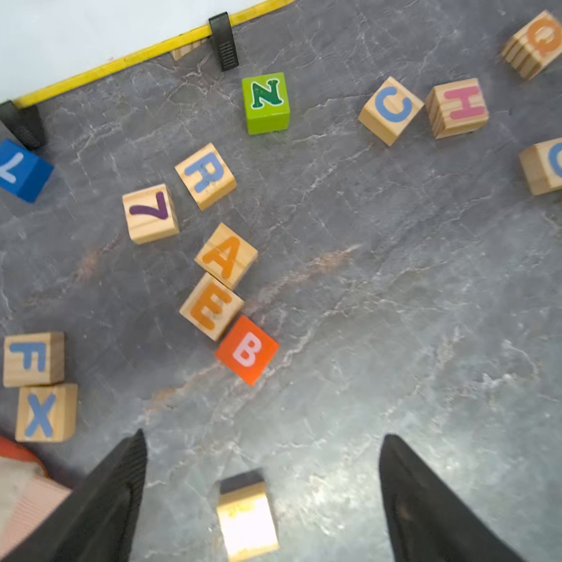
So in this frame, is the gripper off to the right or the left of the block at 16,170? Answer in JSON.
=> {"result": "right"}
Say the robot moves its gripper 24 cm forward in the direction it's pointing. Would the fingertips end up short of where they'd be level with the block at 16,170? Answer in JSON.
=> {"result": false}
